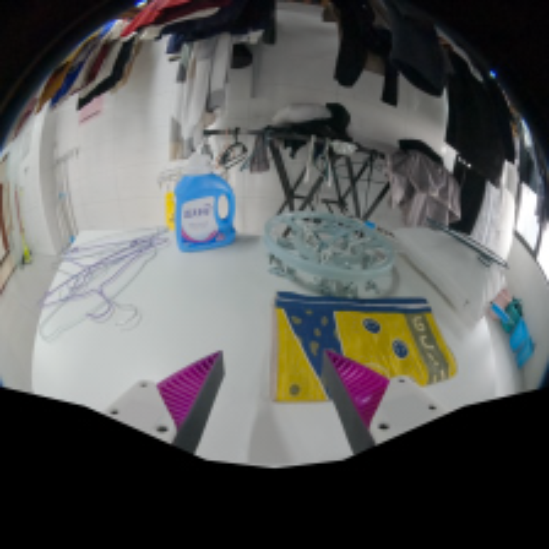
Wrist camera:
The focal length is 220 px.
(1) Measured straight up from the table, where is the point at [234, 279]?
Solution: Its height is 0 mm.
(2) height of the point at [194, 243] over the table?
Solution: It's 22 mm up.
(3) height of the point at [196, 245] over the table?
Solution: Its height is 16 mm.
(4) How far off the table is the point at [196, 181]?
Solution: It's 173 mm up.
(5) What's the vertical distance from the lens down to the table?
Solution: The camera is at 267 mm.
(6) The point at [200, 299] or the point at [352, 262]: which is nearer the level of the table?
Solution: It's the point at [200, 299].
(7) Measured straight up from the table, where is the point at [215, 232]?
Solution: Its height is 40 mm.
